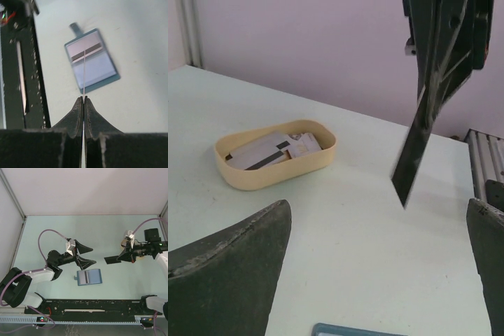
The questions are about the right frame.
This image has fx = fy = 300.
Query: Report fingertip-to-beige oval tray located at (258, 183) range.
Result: About 34.3 cm.
